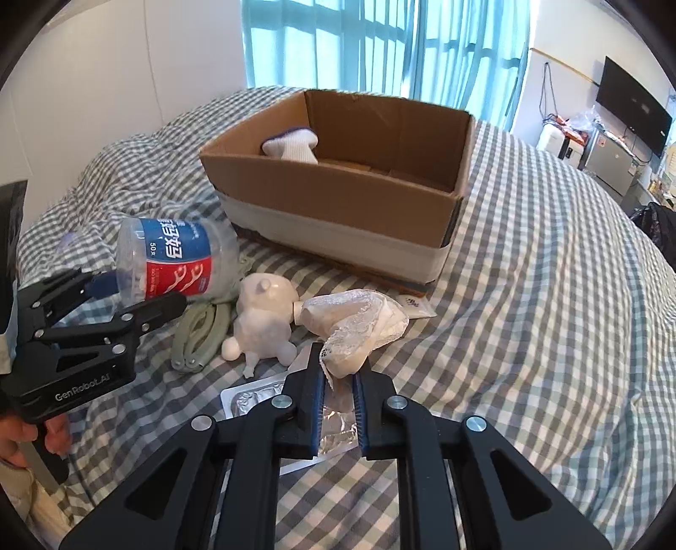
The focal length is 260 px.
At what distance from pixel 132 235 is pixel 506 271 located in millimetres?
305

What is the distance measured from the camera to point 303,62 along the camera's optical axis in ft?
2.74

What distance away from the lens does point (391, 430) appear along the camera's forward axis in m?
0.07

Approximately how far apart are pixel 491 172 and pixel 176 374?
45.3 centimetres

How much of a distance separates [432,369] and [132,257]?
0.688 feet

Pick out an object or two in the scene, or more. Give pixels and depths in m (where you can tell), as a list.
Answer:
- white sachet (414, 306): 0.211 m
- red-and-blue labelled tub (177, 262): 0.139 m
- foil blister pack (253, 398)
- grey-and-white checked cover (527, 296): 0.197 m

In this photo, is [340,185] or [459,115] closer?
[340,185]

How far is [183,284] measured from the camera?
14.6 cm

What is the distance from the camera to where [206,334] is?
0.627 feet

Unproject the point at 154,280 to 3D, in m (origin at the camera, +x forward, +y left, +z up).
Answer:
(0.129, 0.110, 0.003)

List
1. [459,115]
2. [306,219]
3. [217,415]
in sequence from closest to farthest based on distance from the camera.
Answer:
[217,415] → [306,219] → [459,115]

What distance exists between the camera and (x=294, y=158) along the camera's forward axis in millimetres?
225

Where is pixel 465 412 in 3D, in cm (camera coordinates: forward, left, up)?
(15.3, -9.0, -9.0)

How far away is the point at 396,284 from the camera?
0.709 feet

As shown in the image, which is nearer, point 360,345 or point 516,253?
point 360,345

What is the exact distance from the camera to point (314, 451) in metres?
0.06

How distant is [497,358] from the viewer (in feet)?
0.56

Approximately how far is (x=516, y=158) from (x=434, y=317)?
0.36 meters
